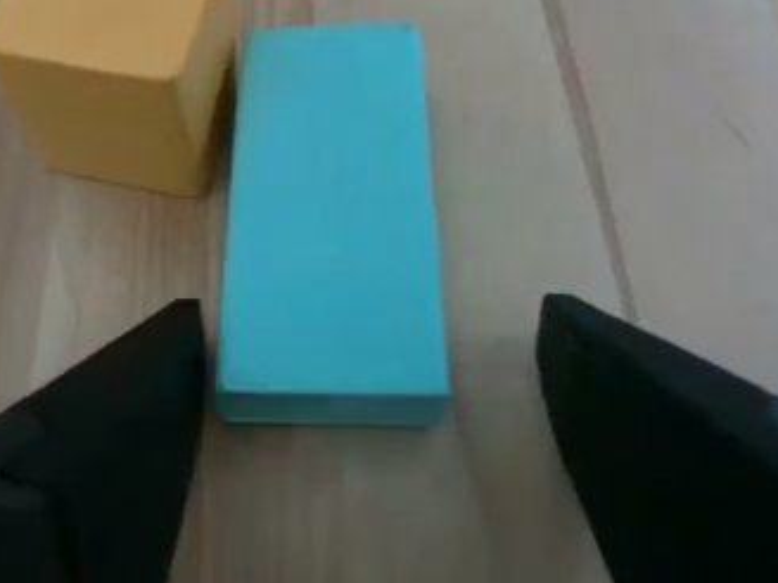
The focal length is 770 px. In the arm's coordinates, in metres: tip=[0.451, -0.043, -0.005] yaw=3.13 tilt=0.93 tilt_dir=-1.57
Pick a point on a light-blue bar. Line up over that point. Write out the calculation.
Light-blue bar: pixel (330, 219)
Where the gripper would land: (370, 335)
Gap right in the picture: about -0.005 m
Gap up in the picture: about 0.011 m
Picture right, in the arm's axes = (cos(yaw), sin(yaw)) = (cos(3.13), sin(3.13)) = (-1.000, 0.012)
Picture up, in the arm's axes = (-sin(yaw), cos(yaw)) = (-0.012, -1.000)
Move = gap right * picture right + gap up * picture up = -0.005 * (-1.000, 0.012) + 0.011 * (-0.012, -1.000) = (0.005, -0.011) m
Goal = tip + move = (0.451, -0.043) + (0.005, -0.011) = (0.456, -0.054) m
Length of the move = sqrt(0.005^2 + (-0.011)^2) = 0.012 m
Already lined up (within 0.02 m)? 0.012 < 0.02, so yes
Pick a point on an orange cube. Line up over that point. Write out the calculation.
Orange cube: pixel (110, 48)
Where the gripper would land: (370, 335)
Gap right in the picture: about -0.034 m
Gap up in the picture: about 0.029 m
Picture right, in the arm's axes = (cos(yaw), sin(yaw)) = (cos(3.13), sin(3.13)) = (-1.000, 0.012)
Picture up, in the arm's axes = (-sin(yaw), cos(yaw)) = (-0.012, -1.000)
Move = gap right * picture right + gap up * picture up = -0.034 * (-1.000, 0.012) + 0.029 * (-0.012, -1.000) = (0.034, -0.029) m
Goal = tip + move = (0.451, -0.043) + (0.034, -0.029) = (0.485, -0.072) m
Length of the move = sqrt(0.034^2 + (-0.029)^2) = 0.045 m
Already lined up (within 0.02 m)? 0.045 >= 0.02, so no
